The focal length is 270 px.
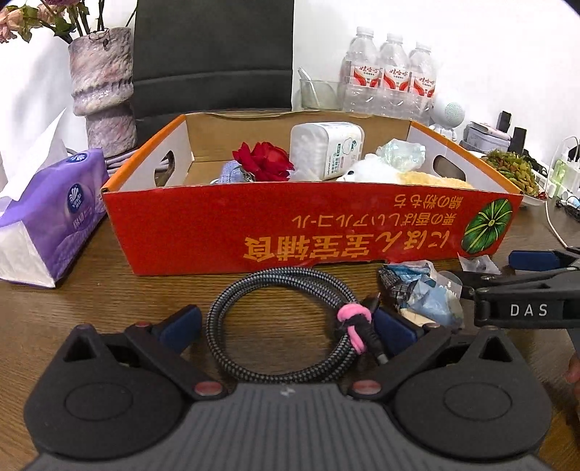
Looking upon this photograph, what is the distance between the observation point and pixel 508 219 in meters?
0.184

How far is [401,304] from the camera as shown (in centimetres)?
14.9

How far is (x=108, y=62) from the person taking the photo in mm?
296

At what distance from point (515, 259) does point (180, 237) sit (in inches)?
11.34

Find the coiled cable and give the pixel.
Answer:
[286, 318]

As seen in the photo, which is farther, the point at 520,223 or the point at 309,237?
the point at 520,223

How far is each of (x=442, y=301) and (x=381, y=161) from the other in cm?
16.3

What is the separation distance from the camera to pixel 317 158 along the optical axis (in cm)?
27.8

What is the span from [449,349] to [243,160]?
18.2 centimetres

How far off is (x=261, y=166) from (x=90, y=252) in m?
0.172

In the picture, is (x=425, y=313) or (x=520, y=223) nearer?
(x=425, y=313)

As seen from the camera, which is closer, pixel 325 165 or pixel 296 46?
pixel 325 165

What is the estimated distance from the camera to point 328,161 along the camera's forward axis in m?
0.287

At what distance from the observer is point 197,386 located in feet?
0.195

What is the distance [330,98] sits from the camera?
45.6 centimetres

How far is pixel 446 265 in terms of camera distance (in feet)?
0.659

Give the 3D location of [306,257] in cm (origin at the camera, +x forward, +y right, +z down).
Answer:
(18.2, 1.2, 1.0)

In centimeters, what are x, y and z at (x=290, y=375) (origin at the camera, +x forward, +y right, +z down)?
(11.7, 0.1, 6.2)
